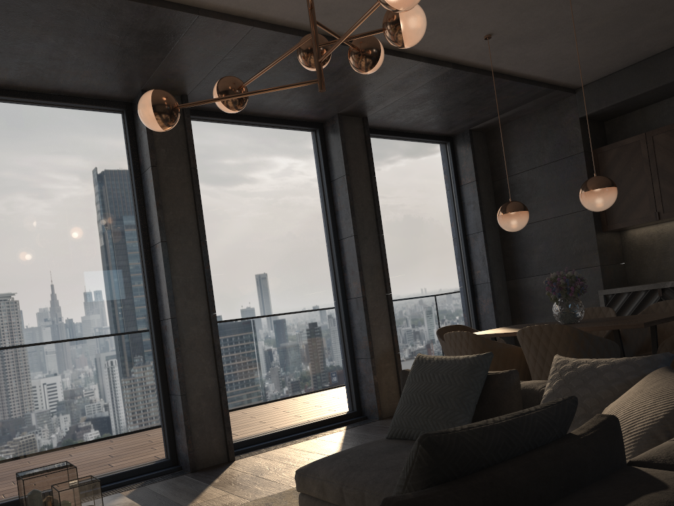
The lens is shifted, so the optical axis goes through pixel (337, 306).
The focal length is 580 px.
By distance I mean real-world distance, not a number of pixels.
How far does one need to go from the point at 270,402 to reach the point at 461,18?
348 cm

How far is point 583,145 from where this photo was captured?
6.04 m

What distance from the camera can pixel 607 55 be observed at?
17.2 feet

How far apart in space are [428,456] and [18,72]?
418 cm

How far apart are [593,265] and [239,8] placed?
4324mm

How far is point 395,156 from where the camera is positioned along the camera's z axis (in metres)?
6.47

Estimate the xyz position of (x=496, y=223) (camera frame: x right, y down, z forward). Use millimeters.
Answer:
(1915, -999, 6974)

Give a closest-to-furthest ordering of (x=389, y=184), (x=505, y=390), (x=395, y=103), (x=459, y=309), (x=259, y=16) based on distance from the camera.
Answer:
(x=505, y=390), (x=259, y=16), (x=395, y=103), (x=389, y=184), (x=459, y=309)

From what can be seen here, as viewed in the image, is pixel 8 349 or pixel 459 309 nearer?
pixel 8 349

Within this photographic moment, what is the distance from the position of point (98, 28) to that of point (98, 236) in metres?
1.56

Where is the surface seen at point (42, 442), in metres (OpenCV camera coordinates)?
(-2.12, 0.98, 4.18)

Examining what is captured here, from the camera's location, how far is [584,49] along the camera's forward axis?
5058 mm

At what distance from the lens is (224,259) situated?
16.9 feet

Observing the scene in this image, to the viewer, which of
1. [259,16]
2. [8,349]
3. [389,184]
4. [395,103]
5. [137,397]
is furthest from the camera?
[389,184]

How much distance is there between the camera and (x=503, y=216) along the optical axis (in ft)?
14.6

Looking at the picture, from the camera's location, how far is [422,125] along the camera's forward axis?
21.0 feet

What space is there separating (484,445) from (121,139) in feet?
14.3

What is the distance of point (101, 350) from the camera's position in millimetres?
4470

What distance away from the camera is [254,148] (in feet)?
17.8

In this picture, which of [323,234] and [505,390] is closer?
[505,390]

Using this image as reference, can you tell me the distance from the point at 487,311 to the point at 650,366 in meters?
4.63

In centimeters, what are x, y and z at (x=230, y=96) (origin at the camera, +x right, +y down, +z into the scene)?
(-49, -96, 267)

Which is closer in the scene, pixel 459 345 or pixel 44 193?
pixel 459 345
